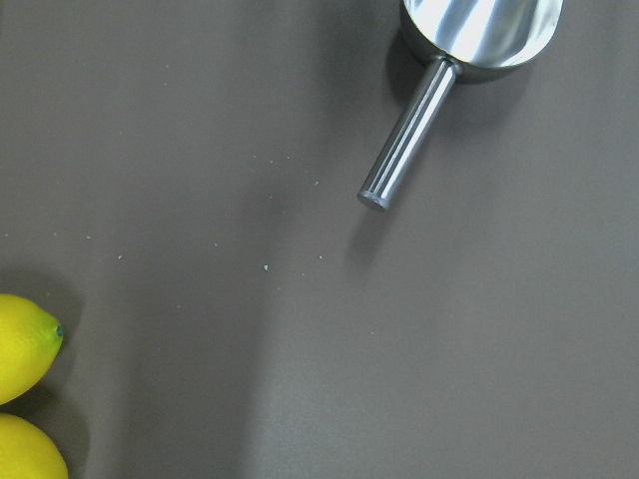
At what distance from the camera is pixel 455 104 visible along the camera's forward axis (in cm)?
31.1

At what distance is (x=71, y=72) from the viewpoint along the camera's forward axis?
309mm

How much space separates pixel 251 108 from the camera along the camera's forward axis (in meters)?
0.310

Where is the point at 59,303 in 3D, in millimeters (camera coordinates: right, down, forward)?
(-174, 44, 308)

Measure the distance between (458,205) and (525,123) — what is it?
0.072 metres

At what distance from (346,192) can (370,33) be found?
0.356 ft

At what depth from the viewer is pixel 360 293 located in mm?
310

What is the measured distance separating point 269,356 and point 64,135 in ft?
0.663

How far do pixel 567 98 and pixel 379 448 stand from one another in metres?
0.268

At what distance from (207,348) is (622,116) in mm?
322

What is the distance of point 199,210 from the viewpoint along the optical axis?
309 mm

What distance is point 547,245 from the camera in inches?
12.26

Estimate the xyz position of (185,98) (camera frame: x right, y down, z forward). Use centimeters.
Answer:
(-9.1, -9.4, 31.0)

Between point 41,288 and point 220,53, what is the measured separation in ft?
0.649

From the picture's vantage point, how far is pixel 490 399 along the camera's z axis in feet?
1.018

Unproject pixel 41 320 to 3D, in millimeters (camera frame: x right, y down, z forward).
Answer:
(-168, 50, 276)

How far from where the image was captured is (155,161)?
309 mm

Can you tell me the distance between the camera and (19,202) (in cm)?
30.8
